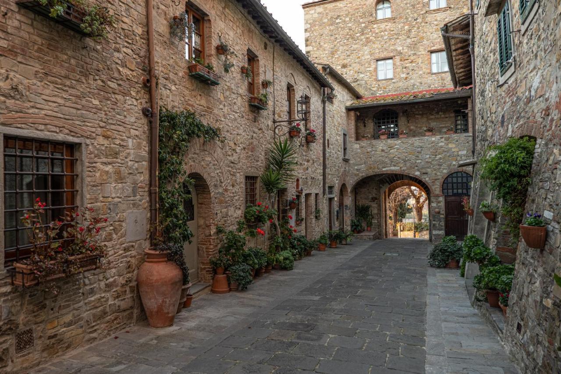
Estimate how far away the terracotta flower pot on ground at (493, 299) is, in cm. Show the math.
Edges: (492, 290), (492, 307)
Physical size ≈ 25.7 cm
Apparent size = 307 - 290 = 17 px
Focal length ≈ 380 px
Depth = focal length * physical size / apparent size = 380 * 25.7 / 17 = 574.5 cm
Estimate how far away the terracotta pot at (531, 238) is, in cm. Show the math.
Edges: (520, 233), (547, 233)
Physical size ≈ 27.8 cm
Apparent size = 547 - 520 = 27 px
Depth = focal length * physical size / apparent size = 380 * 27.8 / 27 = 391.3 cm
